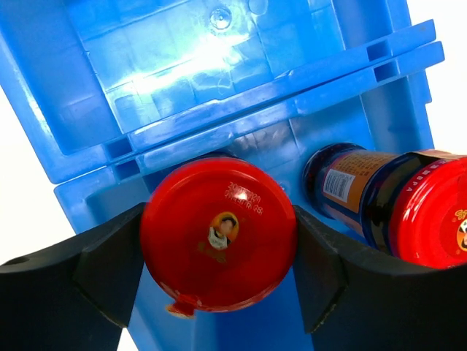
the blue bin @ (x=183, y=73) side relative to gripper (left/right) = Left
gripper advance to level with the blue bin @ (x=183, y=73) = 13 centimetres
the red-lidded jar @ (x=218, y=220) distance from viewpoint = 12 centimetres
